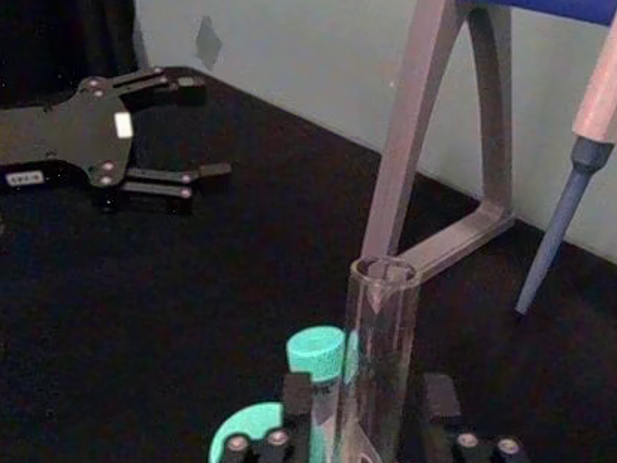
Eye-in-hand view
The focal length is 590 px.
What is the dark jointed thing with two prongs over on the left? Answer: Another robot gripper.
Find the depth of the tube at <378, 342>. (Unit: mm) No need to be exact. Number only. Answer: 139
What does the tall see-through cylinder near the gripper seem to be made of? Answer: It looks like clear glass or plastic.
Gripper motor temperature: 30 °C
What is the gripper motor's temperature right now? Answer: 30 °C
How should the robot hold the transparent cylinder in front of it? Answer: Gently and upright, without squeezing hard.
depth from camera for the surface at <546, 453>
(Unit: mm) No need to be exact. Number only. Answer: 307
